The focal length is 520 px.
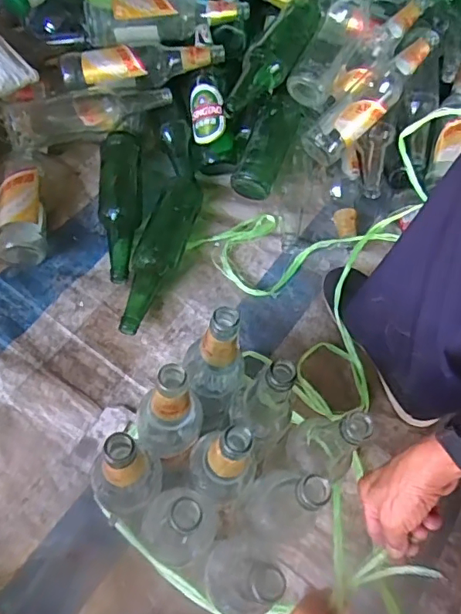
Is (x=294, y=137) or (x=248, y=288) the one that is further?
(x=294, y=137)

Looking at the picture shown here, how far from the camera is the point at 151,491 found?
1.644ft

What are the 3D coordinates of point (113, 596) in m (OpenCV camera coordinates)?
(-0.131, 0.325, 0.585)

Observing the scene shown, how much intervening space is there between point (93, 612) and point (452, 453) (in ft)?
1.385

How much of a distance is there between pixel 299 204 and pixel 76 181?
0.381 m

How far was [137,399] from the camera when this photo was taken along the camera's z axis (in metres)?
0.700

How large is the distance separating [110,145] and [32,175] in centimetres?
13.3

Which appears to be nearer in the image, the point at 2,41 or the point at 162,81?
the point at 2,41

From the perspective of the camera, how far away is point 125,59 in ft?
2.647

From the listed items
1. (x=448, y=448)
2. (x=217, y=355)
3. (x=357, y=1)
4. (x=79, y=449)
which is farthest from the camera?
(x=357, y=1)

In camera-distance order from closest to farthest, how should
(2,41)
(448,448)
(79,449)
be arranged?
(448,448)
(79,449)
(2,41)

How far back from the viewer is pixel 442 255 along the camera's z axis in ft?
1.729

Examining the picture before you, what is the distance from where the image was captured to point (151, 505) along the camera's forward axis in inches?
19.71

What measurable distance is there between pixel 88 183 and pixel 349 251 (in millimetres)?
446

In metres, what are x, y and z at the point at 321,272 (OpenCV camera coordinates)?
(0.146, -0.055, 0.831)

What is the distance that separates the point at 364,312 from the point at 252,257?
0.222m

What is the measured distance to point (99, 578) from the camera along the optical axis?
60.4cm

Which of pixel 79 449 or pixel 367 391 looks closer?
pixel 79 449

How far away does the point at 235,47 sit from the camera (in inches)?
35.95

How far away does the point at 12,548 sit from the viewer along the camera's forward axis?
59.6cm

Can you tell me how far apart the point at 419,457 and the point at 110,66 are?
2.342 ft

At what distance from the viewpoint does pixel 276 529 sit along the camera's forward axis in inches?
19.44

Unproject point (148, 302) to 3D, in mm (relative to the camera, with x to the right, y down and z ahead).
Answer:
(-118, -6, 749)
